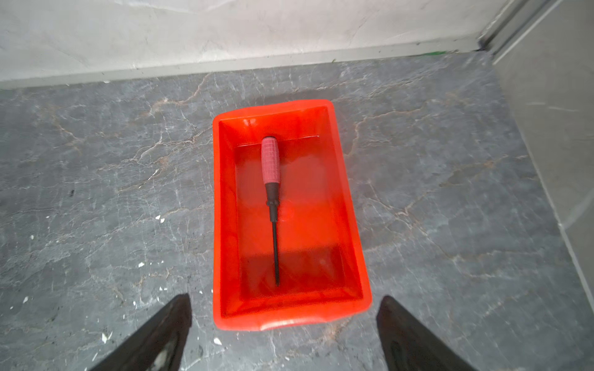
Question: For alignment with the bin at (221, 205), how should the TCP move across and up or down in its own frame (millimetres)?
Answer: left by 60 millimetres, down by 21 millimetres

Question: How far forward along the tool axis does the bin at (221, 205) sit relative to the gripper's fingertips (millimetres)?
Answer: about 111 millimetres

